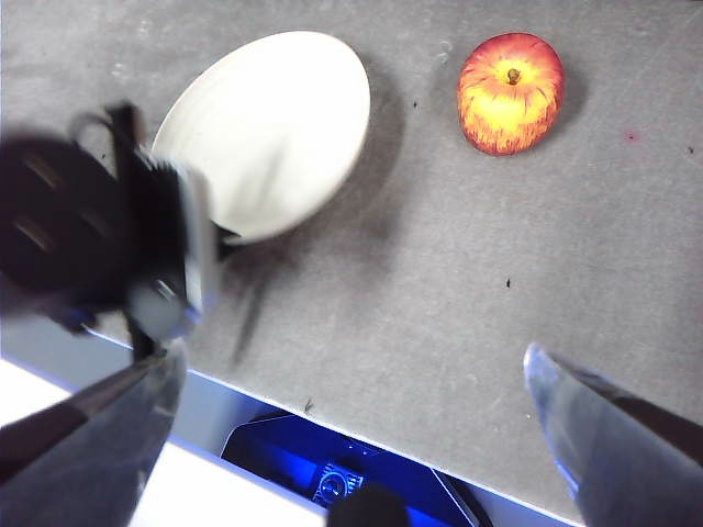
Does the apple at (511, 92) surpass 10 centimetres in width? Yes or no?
No.
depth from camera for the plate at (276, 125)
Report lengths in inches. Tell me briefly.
Along the camera's viewing axis, the plate at (276, 125) is 16.9 inches out.
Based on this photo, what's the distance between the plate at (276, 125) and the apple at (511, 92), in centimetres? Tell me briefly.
The estimated distance from the apple at (511, 92) to the plate at (276, 125) is 20.7 centimetres.
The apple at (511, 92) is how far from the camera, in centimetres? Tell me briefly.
The camera sees the apple at (511, 92) at a depth of 30.8 centimetres.
